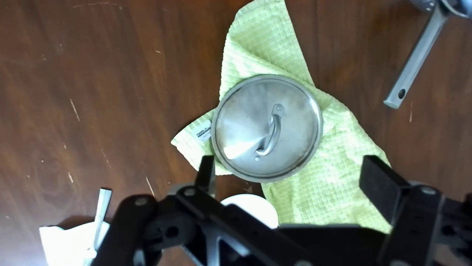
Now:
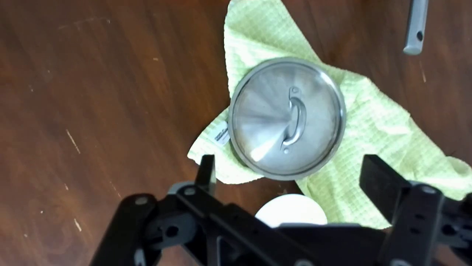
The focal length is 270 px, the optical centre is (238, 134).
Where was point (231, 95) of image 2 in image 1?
[220, 99]
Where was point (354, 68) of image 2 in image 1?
[344, 96]
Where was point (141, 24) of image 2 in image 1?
[150, 17]
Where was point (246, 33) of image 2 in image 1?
[247, 43]
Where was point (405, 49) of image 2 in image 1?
[385, 102]
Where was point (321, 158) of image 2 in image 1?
[289, 169]
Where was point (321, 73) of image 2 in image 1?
[309, 96]
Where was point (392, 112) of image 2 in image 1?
[364, 146]
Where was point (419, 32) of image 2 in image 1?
[402, 90]
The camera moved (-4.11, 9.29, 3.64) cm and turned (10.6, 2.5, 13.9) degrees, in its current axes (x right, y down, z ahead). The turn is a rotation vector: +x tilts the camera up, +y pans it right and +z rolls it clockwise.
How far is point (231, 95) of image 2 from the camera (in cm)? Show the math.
Same point in image 1: (220, 99)
Lens distortion: small
Without the rotation = (220, 99) rotated by (-10.6, -2.5, -13.9) degrees = (206, 155)
Parallax in y = 155 - 95 = 60 px
Pixels from centre = 155 - 134 = 21 px
Depth = (focal length * move down - pixels from centre * move ahead) / parallax = (270 * 9.29 - 21 * 3.64) / 60 = (2508.3 - 76.44) / 60 = 2431.86 / 60 = 40.5 cm
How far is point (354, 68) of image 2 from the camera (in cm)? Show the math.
Same point in image 1: (344, 96)
Lens distortion: small
Without the rotation = (344, 96) rotated by (-10.6, -2.5, -13.9) degrees = (323, 124)
Parallax in y = 124 - 68 = 56 px
Pixels from centre = 124 - 134 = -10 px
Depth = (focal length * move down - pixels from centre * move ahead) / parallax = (270 * 9.29 - (-10) * 3.64) / 56 = (2508.3 - (-36.4)) / 56 = 2544.7 / 56 = 45.4 cm
